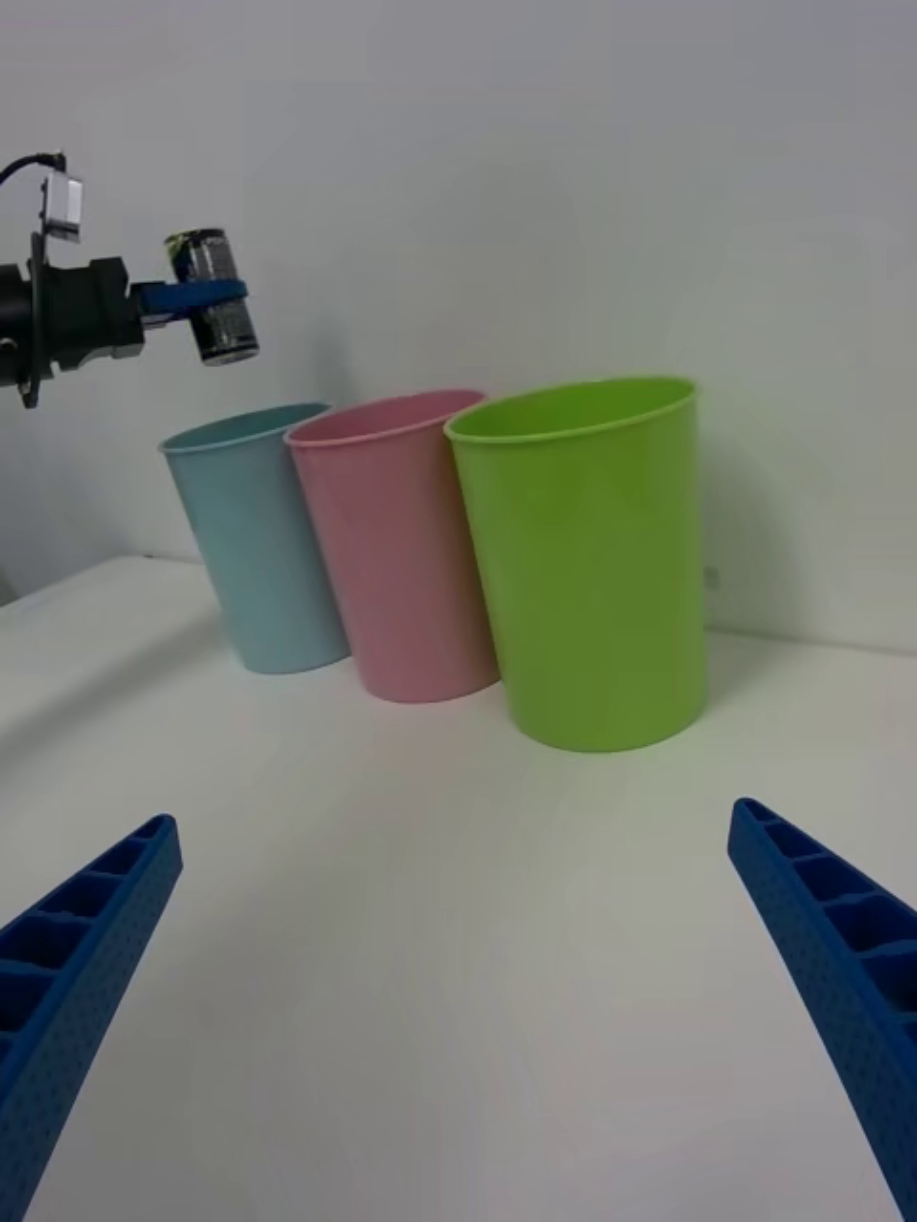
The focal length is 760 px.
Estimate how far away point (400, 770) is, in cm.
52.8
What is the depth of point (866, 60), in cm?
37.5
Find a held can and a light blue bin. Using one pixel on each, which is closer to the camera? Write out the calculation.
Held can: pixel (224, 331), depth ≈ 56.4 cm
Light blue bin: pixel (256, 543), depth ≈ 62.7 cm
Comparison: 56.4 < 62.7
Closer: held can
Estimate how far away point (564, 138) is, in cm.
48.6
